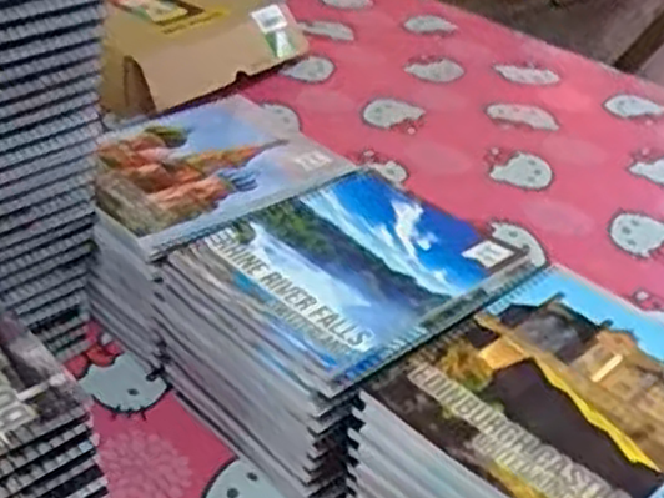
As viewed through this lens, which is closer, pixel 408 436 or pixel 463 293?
pixel 408 436

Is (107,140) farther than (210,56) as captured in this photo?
No

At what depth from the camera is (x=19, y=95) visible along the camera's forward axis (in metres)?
0.541

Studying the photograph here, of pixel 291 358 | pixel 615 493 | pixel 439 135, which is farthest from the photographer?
pixel 439 135

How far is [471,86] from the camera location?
1183 mm

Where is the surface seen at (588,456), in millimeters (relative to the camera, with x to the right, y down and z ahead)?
(133, 108, 491)

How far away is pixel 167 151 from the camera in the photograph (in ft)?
2.359

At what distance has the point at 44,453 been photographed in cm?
41.1

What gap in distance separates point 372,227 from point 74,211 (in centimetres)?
20.7

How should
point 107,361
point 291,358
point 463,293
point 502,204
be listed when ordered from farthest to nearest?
1. point 502,204
2. point 107,361
3. point 463,293
4. point 291,358

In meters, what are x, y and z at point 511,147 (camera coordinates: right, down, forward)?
(0.195, -0.110, 1.045)

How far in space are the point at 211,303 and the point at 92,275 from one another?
0.127 metres

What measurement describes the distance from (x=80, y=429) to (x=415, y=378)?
0.195 meters

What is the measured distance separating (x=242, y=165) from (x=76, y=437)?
328 mm

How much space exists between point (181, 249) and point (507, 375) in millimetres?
220

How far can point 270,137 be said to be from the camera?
75.1 cm

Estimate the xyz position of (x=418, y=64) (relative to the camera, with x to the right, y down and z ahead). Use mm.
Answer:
(110, -237, 1220)

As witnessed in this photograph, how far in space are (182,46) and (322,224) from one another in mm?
441

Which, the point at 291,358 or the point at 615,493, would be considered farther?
the point at 291,358

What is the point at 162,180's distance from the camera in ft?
2.243

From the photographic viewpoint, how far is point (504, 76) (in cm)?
121.6

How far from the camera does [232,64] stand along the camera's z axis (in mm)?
1051

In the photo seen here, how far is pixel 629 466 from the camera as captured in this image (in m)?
0.488
